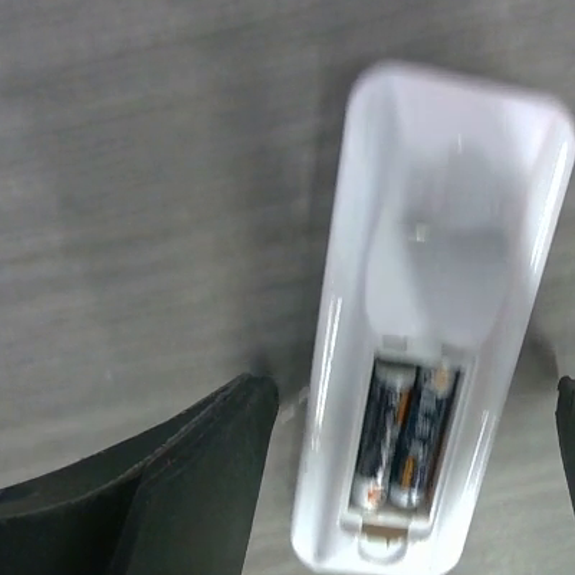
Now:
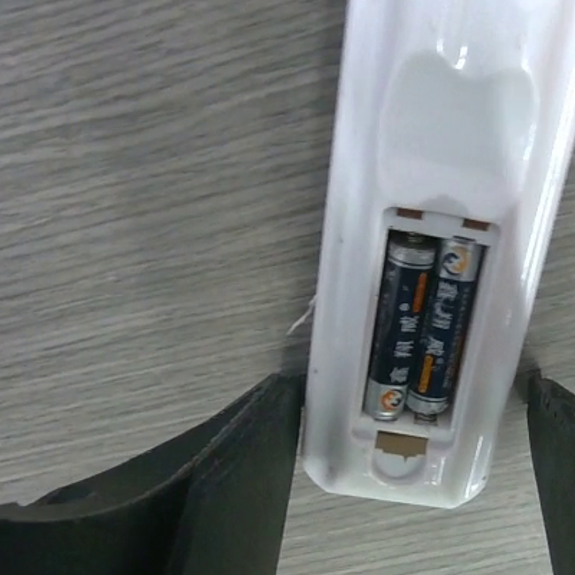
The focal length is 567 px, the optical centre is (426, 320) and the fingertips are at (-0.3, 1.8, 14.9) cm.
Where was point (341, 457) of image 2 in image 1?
[329, 543]
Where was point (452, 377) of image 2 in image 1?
[430, 476]
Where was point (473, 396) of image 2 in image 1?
[450, 489]
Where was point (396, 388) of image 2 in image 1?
[379, 488]
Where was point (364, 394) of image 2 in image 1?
[351, 491]
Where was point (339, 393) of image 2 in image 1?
[328, 488]
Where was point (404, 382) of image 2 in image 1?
[387, 482]
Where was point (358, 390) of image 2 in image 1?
[346, 487]
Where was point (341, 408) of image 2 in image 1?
[330, 502]
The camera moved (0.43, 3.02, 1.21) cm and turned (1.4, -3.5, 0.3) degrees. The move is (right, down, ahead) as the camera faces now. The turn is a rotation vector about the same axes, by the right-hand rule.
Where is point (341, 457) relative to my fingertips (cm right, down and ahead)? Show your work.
Match in image 1: (329, 543)
Lens distortion: small
Without the rotation = (329, 543) rotated by (-1.4, 3.5, -0.3) degrees = (365, 558)
Disparity in y = 558 - 457 = 101 px
Pixels from centre = 558 - 320 = 238 px
Depth = (focal length * move down - pixels from centre * move ahead) / disparity = (567 * 3.02 - 238 * 1.21) / 101 = (1712.34 - 287.98) / 101 = 1424.36 / 101 = 14.1 cm
Right of the camera = (x - centre x) * depth / focal length = (341 - 426) * 14.1 / 567 = -2.1 cm
Down from the camera = (y - centre y) * depth / focal length = (457 - 320) * 14.1 / 567 = 3.4 cm
Offset = (right, down, depth) - fingertips = (-2.1, 3.4, 14.1) - (-0.3, 1.8, 14.9) = (-1.8, 1.6, -0.8) cm
Would the fingertips close on that exact spot? yes
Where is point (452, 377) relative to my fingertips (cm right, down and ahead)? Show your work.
Match in image 1: (430, 476)
Lens distortion: small
Without the rotation = (430, 476) rotated by (-1.4, 3.5, -0.3) degrees = (466, 491)
Disparity in y = 491 - 377 = 114 px
Pixels from centre = 491 - 320 = 171 px
Depth = (focal length * move down - pixels from centre * move ahead) / disparity = (567 * 3.02 - 171 * 1.21) / 114 = (1712.34 - 206.91) / 114 = 1505.43 / 114 = 13.2 cm
Right of the camera = (x - centre x) * depth / focal length = (452 - 426) * 13.2 / 567 = 0.6 cm
Down from the camera = (y - centre y) * depth / focal length = (377 - 320) * 13.2 / 567 = 1.3 cm
Offset = (right, down, depth) - fingertips = (0.6, 1.3, 13.2) - (-0.3, 1.8, 14.9) = (0.9, -0.5, -1.7) cm
Would the fingertips close on that exact spot? maybe
